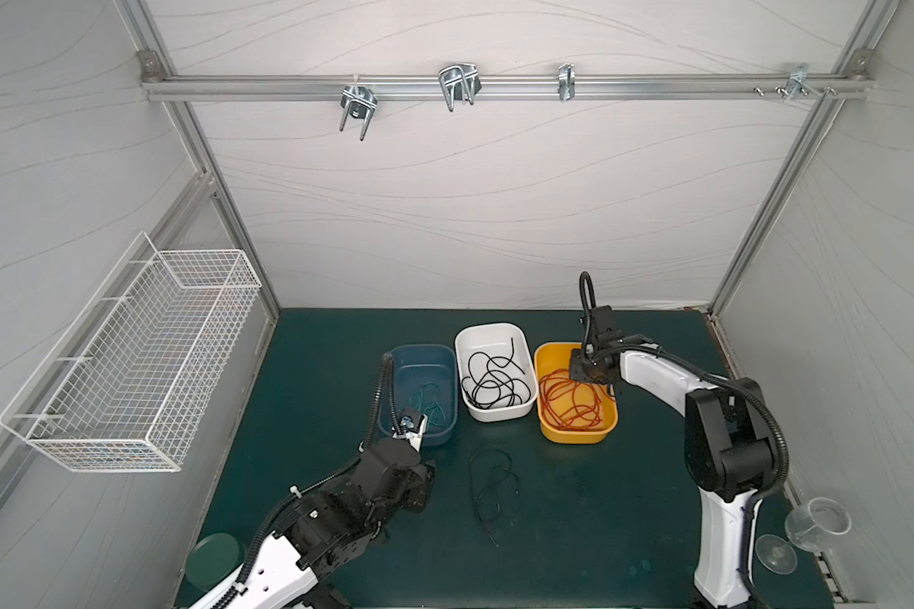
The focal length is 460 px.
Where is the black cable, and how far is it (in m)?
(477, 485), 0.939 m
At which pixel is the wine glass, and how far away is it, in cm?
(774, 553), 83.5 cm
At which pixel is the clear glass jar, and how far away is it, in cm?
(801, 527), 73.2 cm
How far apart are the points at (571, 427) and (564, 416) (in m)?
0.041
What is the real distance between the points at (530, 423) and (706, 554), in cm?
44.0
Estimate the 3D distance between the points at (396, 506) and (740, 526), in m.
0.440
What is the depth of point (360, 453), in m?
0.557
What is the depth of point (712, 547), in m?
0.638
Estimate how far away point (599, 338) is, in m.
0.828
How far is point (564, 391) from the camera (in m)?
1.010
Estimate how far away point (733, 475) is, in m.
0.561
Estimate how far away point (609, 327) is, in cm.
83.5
